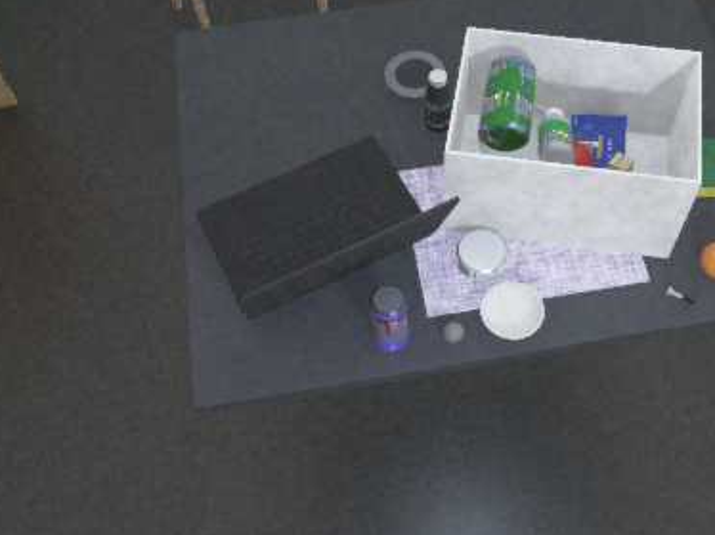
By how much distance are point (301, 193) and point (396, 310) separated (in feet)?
1.180

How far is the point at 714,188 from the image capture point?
59.04 inches

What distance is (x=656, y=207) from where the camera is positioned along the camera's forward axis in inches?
53.24

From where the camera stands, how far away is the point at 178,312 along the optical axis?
8.234 feet

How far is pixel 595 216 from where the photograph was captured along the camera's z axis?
140.7 cm

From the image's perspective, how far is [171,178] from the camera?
273.6cm

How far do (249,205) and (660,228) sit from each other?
2.272ft

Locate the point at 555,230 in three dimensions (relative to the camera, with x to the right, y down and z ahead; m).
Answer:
(0.329, -0.063, 1.464)

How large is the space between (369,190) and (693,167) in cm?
54.3

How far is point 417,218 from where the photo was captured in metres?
1.300

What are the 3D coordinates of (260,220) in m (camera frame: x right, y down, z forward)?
(-0.164, -0.082, 1.553)

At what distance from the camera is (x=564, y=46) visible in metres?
1.447

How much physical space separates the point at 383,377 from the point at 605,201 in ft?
1.449

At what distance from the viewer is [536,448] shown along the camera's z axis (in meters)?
2.242
